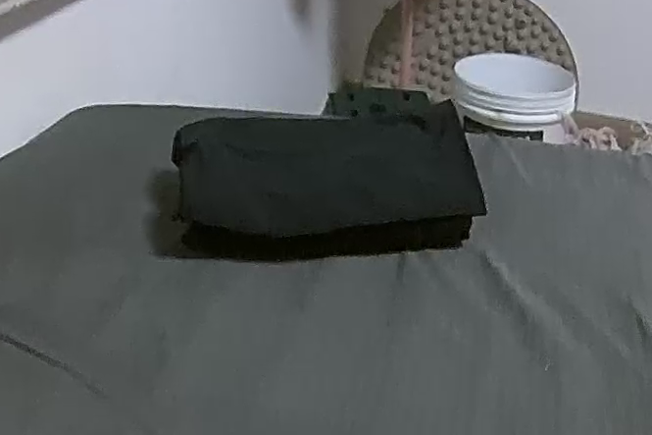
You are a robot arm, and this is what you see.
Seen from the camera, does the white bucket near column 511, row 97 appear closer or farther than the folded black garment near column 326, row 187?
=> Farther.
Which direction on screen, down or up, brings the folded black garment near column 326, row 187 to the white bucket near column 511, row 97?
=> Up.
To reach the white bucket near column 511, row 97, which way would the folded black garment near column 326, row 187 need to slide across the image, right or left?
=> Right.
